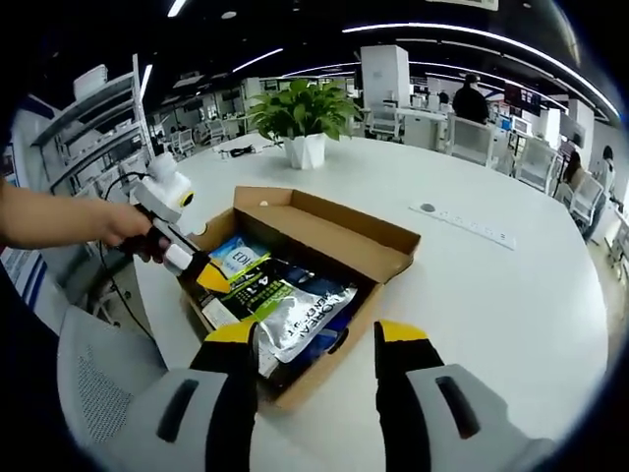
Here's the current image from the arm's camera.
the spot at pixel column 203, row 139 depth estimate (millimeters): 5115
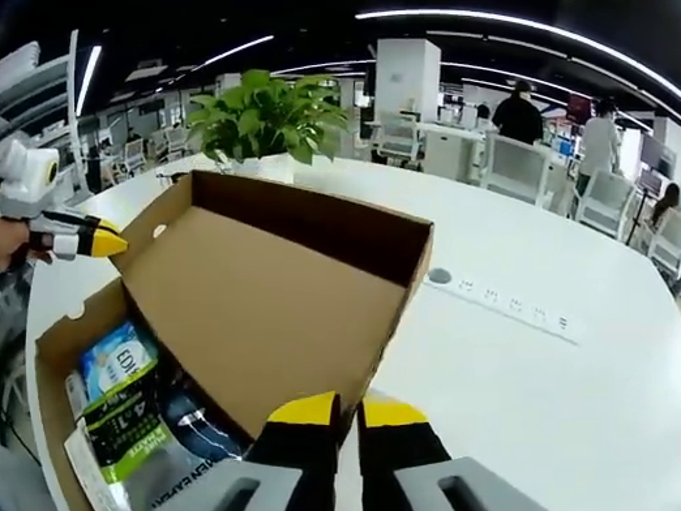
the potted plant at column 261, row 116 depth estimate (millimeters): 511
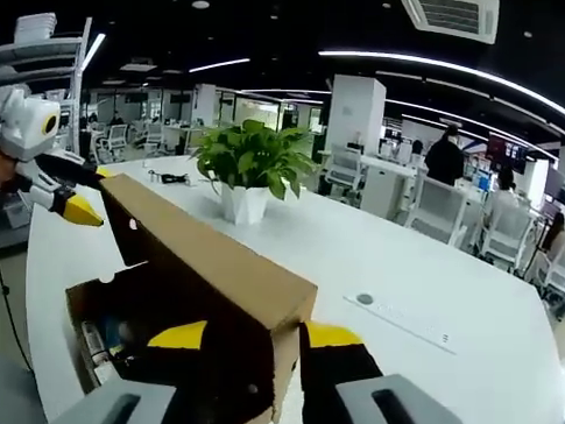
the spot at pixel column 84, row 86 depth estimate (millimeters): 4345
